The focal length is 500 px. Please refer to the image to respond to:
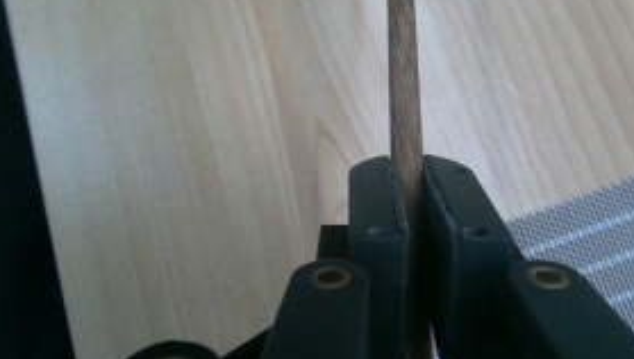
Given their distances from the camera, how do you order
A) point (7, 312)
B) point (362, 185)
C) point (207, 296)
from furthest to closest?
point (7, 312) > point (207, 296) > point (362, 185)

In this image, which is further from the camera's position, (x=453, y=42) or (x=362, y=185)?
(x=453, y=42)

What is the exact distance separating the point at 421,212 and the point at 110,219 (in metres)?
0.12

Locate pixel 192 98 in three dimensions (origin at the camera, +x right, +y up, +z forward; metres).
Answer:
(-0.046, 0.030, 0.186)

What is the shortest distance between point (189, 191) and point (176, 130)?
23mm

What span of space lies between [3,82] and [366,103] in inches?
5.64

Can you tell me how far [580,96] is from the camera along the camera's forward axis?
0.595 feet

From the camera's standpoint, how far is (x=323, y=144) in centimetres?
18.1

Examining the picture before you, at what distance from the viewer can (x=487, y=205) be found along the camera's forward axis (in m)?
0.08

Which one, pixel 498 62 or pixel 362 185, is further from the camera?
pixel 498 62

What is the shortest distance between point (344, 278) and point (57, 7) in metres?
0.18

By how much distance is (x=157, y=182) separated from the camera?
0.18 m

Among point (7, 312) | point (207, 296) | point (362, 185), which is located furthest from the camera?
point (7, 312)

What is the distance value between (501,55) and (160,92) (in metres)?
0.13

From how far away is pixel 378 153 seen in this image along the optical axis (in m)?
0.18

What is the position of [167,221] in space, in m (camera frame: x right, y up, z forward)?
(-0.051, -0.014, 0.176)

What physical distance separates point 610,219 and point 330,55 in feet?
0.39

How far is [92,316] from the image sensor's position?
17.1 centimetres

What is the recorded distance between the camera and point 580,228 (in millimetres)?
171

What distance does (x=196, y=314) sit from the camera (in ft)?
0.56

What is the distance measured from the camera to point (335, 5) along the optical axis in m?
0.19

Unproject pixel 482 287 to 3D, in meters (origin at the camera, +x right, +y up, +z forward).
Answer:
(0.026, -0.017, 0.075)
